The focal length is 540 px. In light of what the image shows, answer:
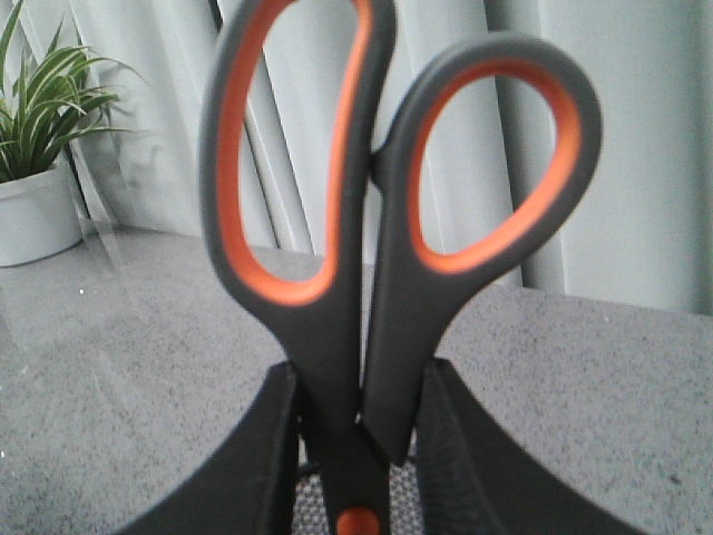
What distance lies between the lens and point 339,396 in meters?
0.112

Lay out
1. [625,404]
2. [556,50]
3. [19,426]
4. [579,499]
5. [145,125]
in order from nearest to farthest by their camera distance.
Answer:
[579,499] → [556,50] → [625,404] → [19,426] → [145,125]

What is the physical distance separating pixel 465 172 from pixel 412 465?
275 mm

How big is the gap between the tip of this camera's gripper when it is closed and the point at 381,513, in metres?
0.025

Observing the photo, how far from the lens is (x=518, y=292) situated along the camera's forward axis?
47.8 centimetres

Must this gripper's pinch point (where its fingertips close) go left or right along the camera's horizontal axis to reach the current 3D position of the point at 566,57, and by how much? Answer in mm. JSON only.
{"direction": "right", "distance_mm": 38}

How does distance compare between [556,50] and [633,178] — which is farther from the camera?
[633,178]

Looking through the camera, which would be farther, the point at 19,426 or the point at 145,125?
the point at 145,125

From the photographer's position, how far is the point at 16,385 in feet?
1.575

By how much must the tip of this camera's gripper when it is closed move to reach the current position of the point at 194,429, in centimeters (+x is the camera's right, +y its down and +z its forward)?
(-11.4, 8.6, 25.5)

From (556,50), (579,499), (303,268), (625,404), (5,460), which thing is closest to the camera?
(579,499)

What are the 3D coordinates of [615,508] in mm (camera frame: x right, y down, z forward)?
(119, 118, 257)

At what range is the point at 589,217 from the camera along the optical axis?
426 mm

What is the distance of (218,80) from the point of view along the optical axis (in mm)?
101

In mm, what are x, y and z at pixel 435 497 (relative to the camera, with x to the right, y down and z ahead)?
(13, 41, 93)

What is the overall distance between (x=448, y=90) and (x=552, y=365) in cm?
30.9

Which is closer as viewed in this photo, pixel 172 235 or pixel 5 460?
pixel 5 460

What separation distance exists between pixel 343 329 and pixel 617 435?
25.4 centimetres

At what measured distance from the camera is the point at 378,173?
106 millimetres

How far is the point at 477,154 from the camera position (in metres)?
0.465

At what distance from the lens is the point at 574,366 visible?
1.202 feet

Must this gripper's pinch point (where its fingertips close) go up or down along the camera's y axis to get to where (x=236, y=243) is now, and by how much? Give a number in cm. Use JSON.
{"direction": "up", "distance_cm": 3.4}

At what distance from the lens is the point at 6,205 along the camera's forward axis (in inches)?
31.14

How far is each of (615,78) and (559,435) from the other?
24.5 cm

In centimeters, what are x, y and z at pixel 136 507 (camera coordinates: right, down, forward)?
(-12.7, 14.2, 31.2)

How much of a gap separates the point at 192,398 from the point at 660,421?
0.310 m

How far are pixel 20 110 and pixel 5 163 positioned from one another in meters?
0.079
